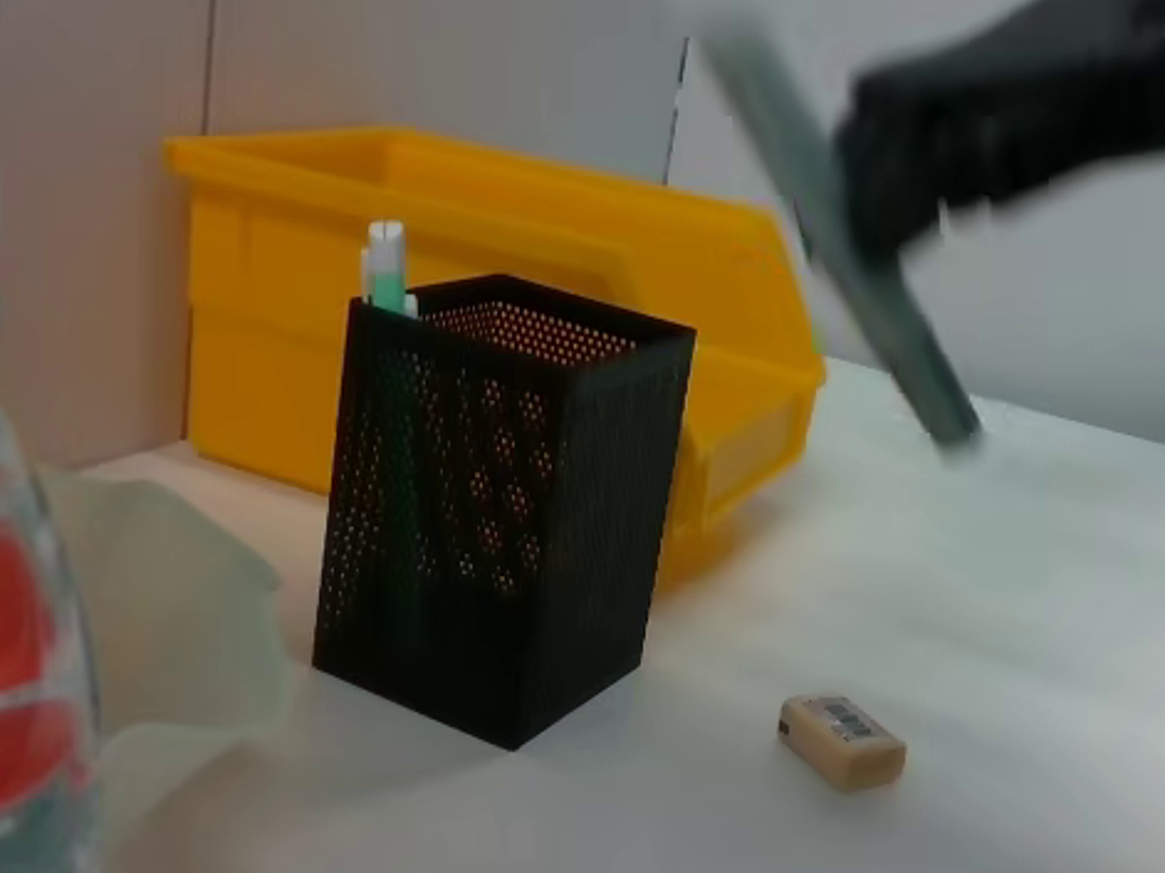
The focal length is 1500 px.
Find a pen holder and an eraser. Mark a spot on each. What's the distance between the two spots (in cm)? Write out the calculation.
Pen holder: at (510, 419), depth ≈ 38.7 cm
Eraser: at (839, 740), depth ≈ 41.2 cm
Difference across the image ≈ 12.4 cm
Depth difference = 41.2 - 38.7 = 2.5 cm
Distance = √(difference across the image² + depth difference²) = √(12.4² + 2.5²) = 12.6 cm
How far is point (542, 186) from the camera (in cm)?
62.8
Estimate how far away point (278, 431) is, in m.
0.56
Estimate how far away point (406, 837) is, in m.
0.36
